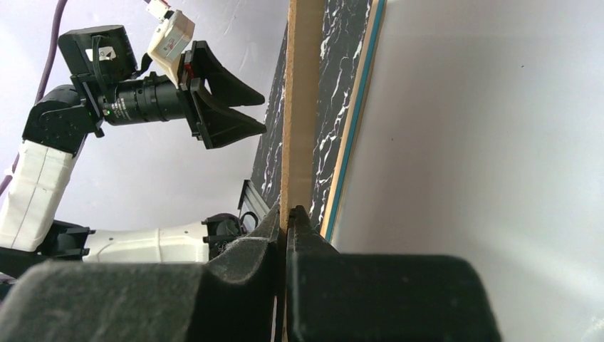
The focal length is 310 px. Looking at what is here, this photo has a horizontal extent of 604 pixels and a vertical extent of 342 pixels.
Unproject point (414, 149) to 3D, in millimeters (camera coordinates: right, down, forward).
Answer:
(120, -26, 331)

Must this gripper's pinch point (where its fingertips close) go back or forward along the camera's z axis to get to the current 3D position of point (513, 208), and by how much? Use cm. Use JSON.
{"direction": "forward", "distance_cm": 9.0}

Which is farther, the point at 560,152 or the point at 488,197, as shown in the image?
the point at 488,197

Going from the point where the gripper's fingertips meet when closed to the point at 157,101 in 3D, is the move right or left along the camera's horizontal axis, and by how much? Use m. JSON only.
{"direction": "left", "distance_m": 0.176}

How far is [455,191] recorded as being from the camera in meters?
0.285

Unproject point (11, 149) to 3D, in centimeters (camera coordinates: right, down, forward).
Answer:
(-63.2, -5.3, 66.4)

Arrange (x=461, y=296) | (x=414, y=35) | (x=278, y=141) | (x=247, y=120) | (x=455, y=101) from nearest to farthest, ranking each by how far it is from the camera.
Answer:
(x=461, y=296), (x=455, y=101), (x=414, y=35), (x=247, y=120), (x=278, y=141)

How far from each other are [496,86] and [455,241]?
5.50 inches

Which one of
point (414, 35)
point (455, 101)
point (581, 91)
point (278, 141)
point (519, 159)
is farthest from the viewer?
point (278, 141)

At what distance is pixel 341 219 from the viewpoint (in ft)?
1.426

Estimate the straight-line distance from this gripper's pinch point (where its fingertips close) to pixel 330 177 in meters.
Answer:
0.349

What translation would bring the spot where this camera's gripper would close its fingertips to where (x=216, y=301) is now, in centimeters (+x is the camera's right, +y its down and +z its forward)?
(-0.3, -0.2, -11.2)

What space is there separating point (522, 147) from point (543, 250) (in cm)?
7.9

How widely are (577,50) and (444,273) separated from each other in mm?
274

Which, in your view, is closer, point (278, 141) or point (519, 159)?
point (519, 159)

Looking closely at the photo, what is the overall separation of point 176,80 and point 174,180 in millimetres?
509

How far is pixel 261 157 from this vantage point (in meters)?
0.819

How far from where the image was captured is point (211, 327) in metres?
0.036

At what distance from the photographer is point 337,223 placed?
0.444m

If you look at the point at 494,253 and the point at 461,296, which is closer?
the point at 461,296

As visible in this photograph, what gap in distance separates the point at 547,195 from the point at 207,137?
361 mm

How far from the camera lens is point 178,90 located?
1.211 ft

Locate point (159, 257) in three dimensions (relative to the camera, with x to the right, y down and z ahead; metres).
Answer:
(-0.242, 0.141, 0.518)

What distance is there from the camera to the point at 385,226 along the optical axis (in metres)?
0.350

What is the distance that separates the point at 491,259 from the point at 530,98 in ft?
0.430

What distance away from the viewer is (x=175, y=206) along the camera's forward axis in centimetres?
84.2

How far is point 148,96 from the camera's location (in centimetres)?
38.6
